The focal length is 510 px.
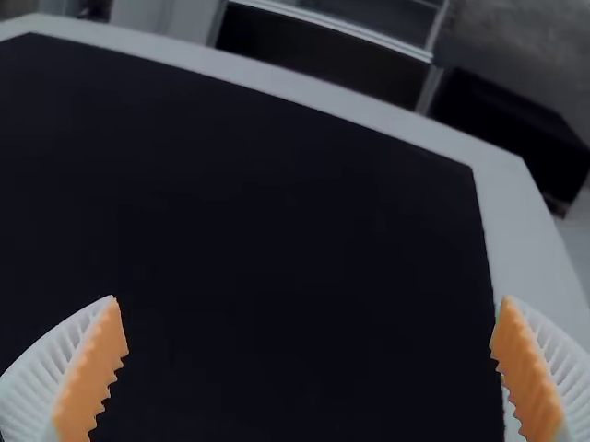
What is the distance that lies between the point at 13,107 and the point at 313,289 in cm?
48.0

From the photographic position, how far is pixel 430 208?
2.192ft

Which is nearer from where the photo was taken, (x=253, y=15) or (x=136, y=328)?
(x=136, y=328)

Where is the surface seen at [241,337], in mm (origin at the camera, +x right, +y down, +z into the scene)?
(-44, 80, 371)

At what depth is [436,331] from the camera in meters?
0.445

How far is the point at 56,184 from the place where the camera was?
45.9cm

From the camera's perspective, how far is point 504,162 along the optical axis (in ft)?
3.289

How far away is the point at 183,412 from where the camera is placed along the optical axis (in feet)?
0.972

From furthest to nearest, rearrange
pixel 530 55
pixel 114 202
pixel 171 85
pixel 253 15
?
pixel 530 55
pixel 253 15
pixel 171 85
pixel 114 202

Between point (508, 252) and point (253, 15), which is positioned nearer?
point (508, 252)

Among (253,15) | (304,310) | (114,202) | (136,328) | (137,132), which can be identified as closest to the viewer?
(136,328)

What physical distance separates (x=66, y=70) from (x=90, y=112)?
19.2 cm

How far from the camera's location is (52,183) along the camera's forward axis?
458mm

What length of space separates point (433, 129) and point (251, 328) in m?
0.783

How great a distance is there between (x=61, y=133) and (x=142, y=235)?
22.4 centimetres

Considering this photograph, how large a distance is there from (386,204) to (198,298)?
1.039 ft

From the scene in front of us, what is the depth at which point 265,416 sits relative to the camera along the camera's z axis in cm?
31.4

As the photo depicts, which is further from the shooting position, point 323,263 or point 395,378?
point 323,263

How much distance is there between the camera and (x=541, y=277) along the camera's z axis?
0.606 m

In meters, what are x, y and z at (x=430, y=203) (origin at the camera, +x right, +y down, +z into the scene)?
(0.174, -0.036, 0.677)

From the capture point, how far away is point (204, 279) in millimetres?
413

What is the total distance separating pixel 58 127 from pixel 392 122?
2.134ft

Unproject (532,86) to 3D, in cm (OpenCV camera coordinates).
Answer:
(191.3, -119.7, 367.5)
